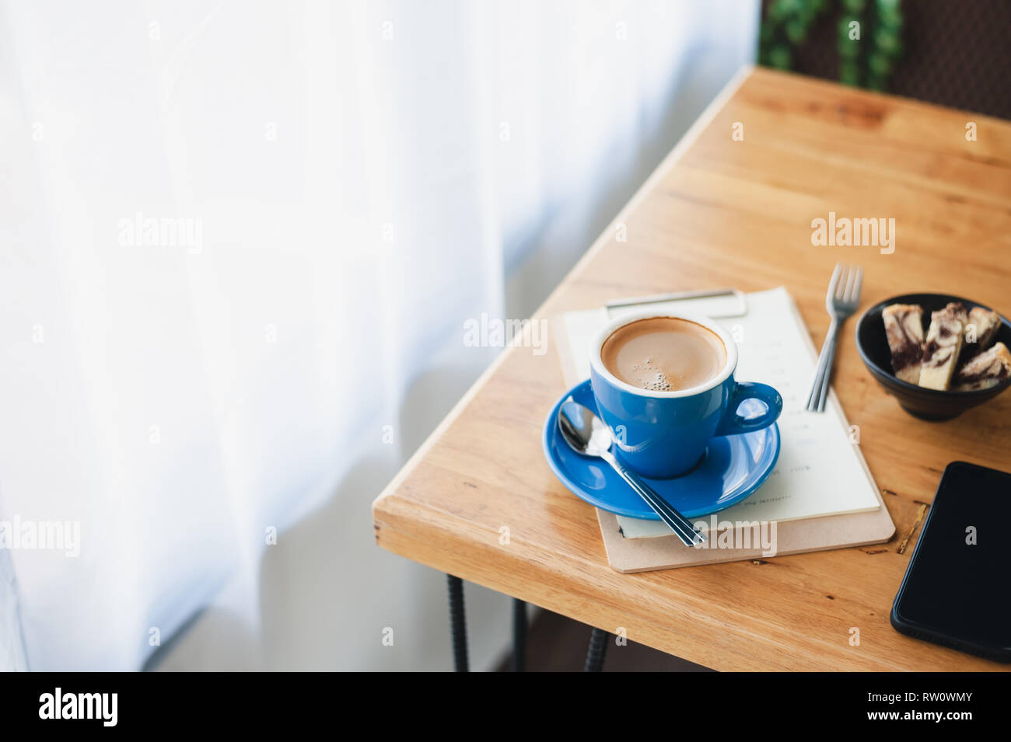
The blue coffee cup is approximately 3.7 inches in width.
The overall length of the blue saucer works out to 5.3 inches.
